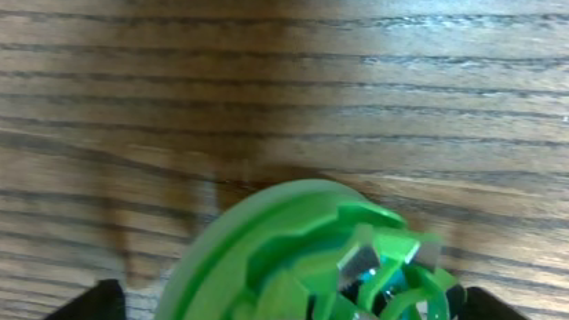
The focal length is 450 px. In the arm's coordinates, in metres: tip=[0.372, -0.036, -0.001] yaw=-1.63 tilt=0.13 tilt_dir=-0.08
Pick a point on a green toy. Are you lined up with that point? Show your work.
Green toy: pixel (312, 300)
Where the gripper would land: (289, 301)
Gap right in the picture ≈ 0.003 m
Gap up in the picture ≈ 0.013 m
Picture right, in the arm's axes = (cos(yaw), sin(yaw)) = (cos(-1.63), sin(-1.63)) = (-0.059, -0.998)
Picture up, in the arm's axes = (-sin(yaw), cos(yaw)) = (0.998, -0.059)
Move = gap right × picture right + gap up × picture up = 0.003 × (-0.059, -0.998) + 0.013 × (0.998, -0.059) = (0.013, -0.004) m
Target = tip + move = (0.372, -0.036) + (0.013, -0.004) = (0.385, -0.040) m
Distance to move = √(0.013² + (-0.004)²) = 0.014 m
Lined up (within 0.02 m)? 0.014 < 0.02, so yes
